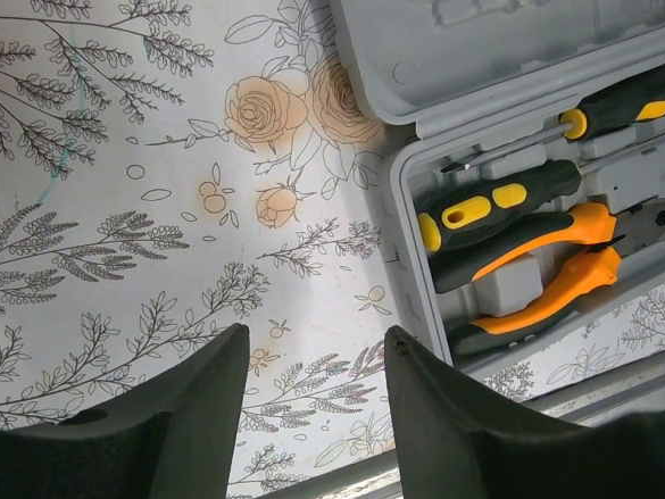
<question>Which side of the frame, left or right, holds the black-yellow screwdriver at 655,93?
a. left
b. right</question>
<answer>b</answer>
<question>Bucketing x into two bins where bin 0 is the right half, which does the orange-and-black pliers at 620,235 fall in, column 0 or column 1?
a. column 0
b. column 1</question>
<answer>a</answer>
